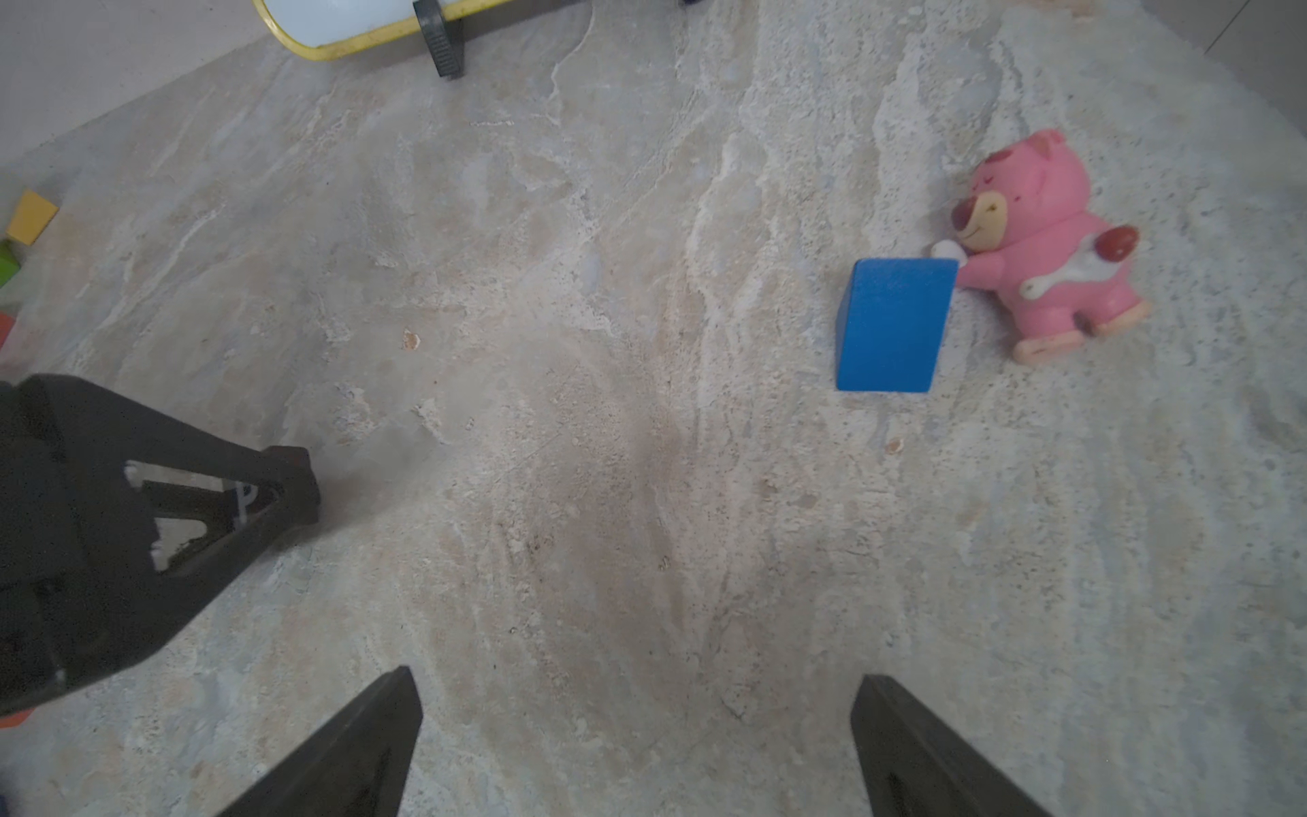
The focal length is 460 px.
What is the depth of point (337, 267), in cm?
24.0
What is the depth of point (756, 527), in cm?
15.5
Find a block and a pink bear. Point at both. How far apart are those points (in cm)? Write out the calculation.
Block: pixel (892, 318), depth: about 15.2 cm
Pink bear: pixel (1050, 257), depth: about 14.0 cm
Difference across the image: about 4.4 cm
Depth difference = 15.2 - 14.0 = 1.2 cm
Total distance = sqrt(difference across the image^2 + depth difference^2) = sqrt(4.4^2 + 1.2^2) = 4.6 cm
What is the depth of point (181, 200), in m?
0.29
